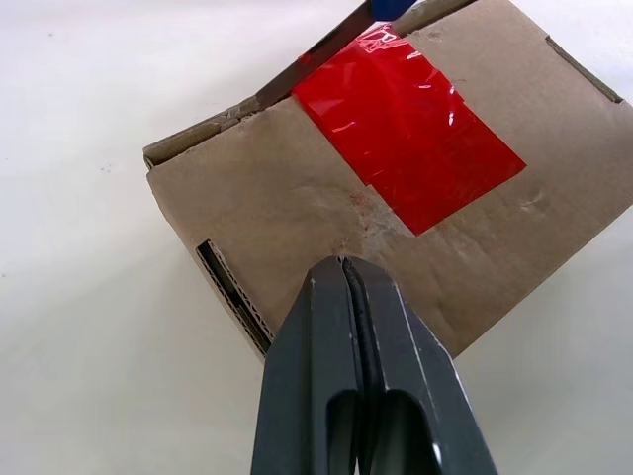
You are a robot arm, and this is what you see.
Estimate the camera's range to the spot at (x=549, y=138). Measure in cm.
12.3 centimeters
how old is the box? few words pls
Can't tell from the photo.
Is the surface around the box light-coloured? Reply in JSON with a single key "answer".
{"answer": "yes"}
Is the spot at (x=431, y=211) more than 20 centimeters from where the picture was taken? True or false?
false
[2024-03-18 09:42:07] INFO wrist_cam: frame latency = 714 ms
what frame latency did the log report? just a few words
714 ms
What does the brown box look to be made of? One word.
Cardboard
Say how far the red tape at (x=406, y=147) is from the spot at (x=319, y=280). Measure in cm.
5.7 centimeters
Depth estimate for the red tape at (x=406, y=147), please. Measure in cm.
12.0 centimeters
